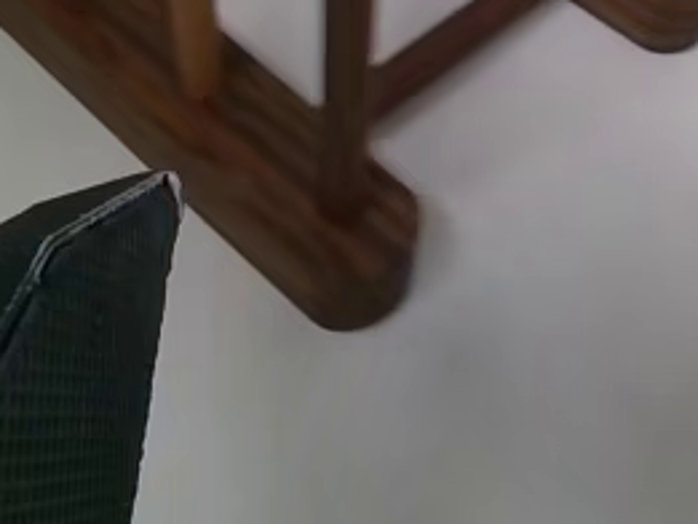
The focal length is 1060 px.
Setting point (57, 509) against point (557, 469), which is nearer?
point (57, 509)

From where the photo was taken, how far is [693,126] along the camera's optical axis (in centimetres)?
21.8

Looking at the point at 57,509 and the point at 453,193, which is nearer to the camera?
the point at 57,509

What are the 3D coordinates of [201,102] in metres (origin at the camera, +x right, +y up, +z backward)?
(-0.027, 0.030, -0.199)

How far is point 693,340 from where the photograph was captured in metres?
0.188

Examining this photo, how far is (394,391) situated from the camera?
0.185m

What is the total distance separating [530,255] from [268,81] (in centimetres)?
6.0

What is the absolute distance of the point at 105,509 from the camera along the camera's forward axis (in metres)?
0.086

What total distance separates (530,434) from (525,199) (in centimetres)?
4.9

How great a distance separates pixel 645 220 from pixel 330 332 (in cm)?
6.6

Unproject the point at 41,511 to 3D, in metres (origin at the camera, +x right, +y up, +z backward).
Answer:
(-0.020, -0.016, -0.075)

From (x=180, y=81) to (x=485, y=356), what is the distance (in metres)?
0.077

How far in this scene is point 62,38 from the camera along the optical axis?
21.0cm

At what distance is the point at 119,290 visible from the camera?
0.090 meters

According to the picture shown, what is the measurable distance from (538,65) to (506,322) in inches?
2.63

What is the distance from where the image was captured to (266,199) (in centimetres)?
18.6

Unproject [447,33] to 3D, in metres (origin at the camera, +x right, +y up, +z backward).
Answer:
(0.020, 0.047, -0.213)

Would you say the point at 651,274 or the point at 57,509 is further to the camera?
the point at 651,274

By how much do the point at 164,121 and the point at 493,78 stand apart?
2.86 inches

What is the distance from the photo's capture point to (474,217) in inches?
8.05

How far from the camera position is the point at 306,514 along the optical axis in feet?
0.568
